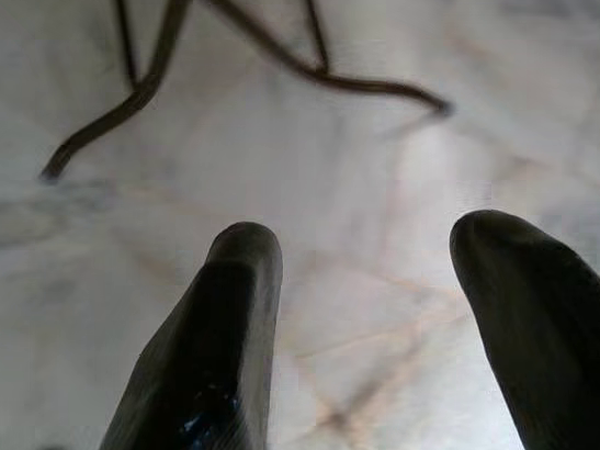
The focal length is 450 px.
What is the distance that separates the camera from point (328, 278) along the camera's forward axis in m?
0.653

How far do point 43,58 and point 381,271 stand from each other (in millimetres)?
709

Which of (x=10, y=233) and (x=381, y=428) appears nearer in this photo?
(x=381, y=428)

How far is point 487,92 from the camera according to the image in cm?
76.0

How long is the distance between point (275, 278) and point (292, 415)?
1.907 feet

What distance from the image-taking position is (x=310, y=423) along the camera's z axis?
0.611 m

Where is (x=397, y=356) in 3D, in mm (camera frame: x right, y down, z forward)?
(140, 188, 625)

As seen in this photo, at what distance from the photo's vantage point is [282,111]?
74.9cm

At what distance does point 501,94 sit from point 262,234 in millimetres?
791

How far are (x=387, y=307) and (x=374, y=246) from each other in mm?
93

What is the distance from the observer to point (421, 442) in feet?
1.966

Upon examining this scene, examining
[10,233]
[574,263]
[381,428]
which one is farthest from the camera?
[10,233]

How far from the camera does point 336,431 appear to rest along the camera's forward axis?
60.7 centimetres

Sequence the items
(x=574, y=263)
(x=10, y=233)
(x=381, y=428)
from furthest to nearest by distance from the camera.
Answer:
(x=10, y=233) > (x=381, y=428) > (x=574, y=263)

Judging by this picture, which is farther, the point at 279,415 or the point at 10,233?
the point at 10,233

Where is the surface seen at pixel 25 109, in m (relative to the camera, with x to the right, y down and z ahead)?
(-0.487, -0.206, 0.800)

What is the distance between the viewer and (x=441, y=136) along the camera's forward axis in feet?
2.415

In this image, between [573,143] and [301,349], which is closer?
[301,349]

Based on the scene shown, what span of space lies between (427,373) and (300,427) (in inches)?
7.64

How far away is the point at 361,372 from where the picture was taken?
2.041 ft

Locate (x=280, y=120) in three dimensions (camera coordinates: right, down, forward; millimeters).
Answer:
(-33, -175, 745)

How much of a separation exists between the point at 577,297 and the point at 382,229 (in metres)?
0.612

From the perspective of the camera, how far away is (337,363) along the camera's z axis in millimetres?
626
